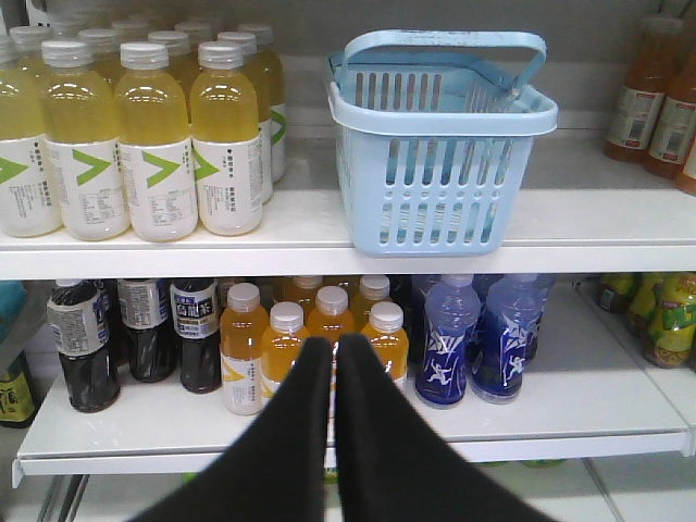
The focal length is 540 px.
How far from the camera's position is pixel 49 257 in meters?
0.518

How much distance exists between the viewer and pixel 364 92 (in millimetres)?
674

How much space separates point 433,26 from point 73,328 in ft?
2.098

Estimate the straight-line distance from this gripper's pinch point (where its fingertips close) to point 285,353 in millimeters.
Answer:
523

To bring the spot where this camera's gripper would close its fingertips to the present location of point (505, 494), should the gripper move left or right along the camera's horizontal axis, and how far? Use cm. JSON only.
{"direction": "right", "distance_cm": 2.0}

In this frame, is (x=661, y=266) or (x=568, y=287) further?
(x=568, y=287)

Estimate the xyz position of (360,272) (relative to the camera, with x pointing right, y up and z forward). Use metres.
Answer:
(0.026, -0.035, 0.556)

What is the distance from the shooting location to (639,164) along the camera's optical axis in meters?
0.783

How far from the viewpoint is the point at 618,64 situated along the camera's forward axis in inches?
32.99

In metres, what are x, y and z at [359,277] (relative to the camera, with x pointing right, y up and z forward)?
(0.032, -0.052, 0.716)

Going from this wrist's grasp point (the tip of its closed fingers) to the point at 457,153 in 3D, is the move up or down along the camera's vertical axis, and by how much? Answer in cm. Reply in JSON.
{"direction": "up", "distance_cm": 10.4}

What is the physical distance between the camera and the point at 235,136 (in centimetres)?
50.3

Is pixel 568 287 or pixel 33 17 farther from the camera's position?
pixel 568 287

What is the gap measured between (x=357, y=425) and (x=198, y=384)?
2.336 ft

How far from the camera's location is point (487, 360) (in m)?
0.748

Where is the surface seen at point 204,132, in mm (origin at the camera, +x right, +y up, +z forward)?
(-121, 99, 499)

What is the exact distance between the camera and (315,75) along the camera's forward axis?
31.99 inches

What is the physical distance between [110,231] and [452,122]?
0.339m

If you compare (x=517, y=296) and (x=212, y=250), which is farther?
(x=517, y=296)

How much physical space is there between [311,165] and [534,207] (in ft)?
0.964

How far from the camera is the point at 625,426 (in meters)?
0.736

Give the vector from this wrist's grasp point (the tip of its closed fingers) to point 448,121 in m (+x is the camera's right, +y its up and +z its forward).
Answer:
(0.090, 0.125, 0.312)

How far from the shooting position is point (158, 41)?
512 millimetres

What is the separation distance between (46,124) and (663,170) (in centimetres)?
75.3

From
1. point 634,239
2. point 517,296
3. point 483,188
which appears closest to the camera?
point 483,188

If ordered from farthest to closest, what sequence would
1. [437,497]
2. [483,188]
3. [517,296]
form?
[517,296]
[483,188]
[437,497]

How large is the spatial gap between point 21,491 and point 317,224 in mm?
717
